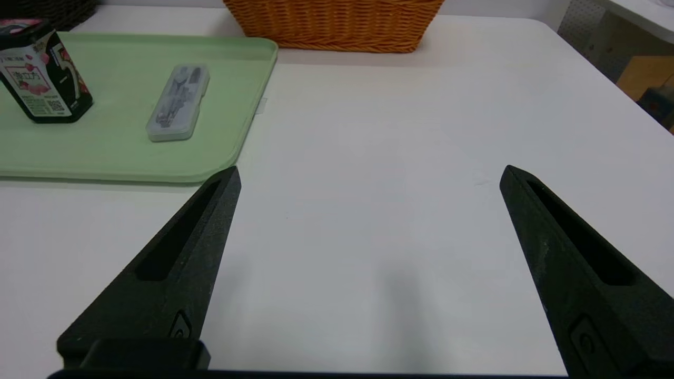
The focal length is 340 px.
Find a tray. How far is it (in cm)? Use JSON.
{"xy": [221, 153], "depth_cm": 28.6}
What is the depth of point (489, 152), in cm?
29.5
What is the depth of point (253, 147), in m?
0.295
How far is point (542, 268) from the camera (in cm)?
9.1
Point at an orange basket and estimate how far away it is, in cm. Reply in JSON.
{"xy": [337, 23], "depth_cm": 41.3}
